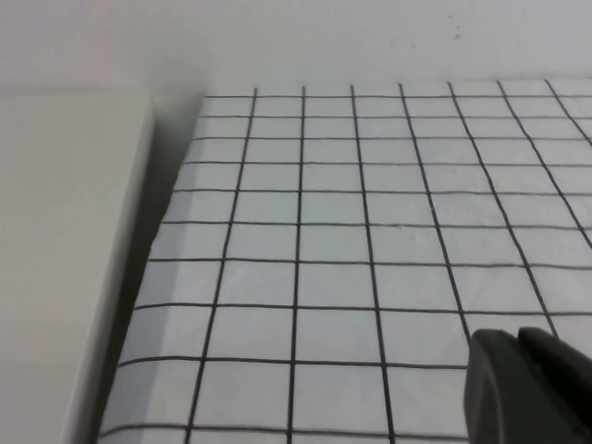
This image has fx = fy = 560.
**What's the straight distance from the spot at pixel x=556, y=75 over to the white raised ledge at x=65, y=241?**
48.9 centimetres

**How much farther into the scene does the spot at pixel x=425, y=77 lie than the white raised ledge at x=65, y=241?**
17.5 centimetres

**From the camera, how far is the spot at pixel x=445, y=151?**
47.1 centimetres

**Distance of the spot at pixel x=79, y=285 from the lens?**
35.9 centimetres

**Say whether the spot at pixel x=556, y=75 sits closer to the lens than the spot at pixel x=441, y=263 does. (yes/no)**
No

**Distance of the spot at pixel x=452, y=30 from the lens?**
54.0 centimetres

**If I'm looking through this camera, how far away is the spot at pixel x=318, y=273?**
36.0 centimetres

